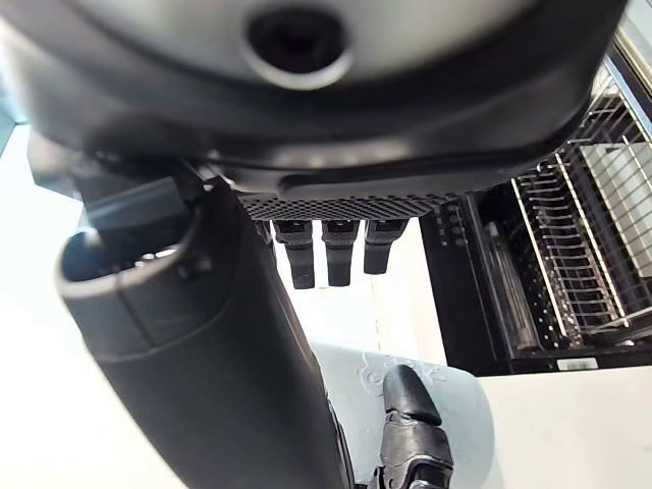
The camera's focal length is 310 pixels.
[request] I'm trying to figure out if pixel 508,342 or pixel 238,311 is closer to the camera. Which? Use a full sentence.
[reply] In the depth comparison of pixel 508,342 and pixel 238,311, the closer one is pixel 238,311.
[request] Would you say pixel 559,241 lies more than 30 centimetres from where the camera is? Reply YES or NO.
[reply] YES.
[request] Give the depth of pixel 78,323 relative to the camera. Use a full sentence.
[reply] The image puts pixel 78,323 at a depth of 5.1 centimetres.
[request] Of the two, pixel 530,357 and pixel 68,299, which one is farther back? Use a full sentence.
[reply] As for pixel 530,357 and pixel 68,299, the farther away is pixel 530,357.
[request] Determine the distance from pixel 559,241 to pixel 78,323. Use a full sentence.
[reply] Measured in 3D, the distance from pixel 559,241 to pixel 78,323 is 67.5 centimetres.
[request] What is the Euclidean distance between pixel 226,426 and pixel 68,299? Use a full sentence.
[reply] As the crow flies, pixel 226,426 to pixel 68,299 is 3.6 centimetres.
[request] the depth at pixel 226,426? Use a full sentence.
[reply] The z-distance from the camera to pixel 226,426 is 6.0 centimetres.
